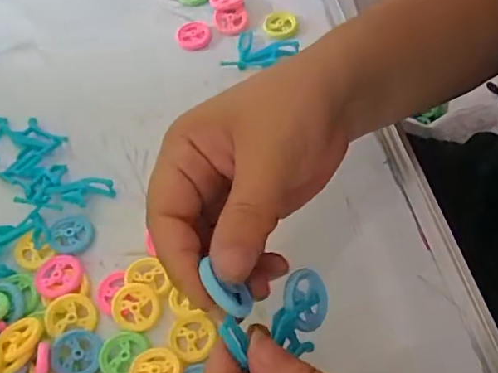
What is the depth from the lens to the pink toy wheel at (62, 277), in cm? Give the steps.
Opposite edges: (34, 277), (83, 277)
True span parallel to the image plane ≈ 3.2 cm
Apparent span = 83 - 34 = 49 px
Focal length ≈ 490 px
Distance = focal length · true span / apparent span = 490 · 3.2 / 49 = 32.0 cm
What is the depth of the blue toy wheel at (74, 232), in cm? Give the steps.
Opposite edges: (47, 234), (95, 234)
True span parallel to the image plane ≈ 3.3 cm
Apparent span = 95 - 47 = 48 px
Distance = focal length · true span / apparent span = 490 · 3.3 / 48 = 33.7 cm
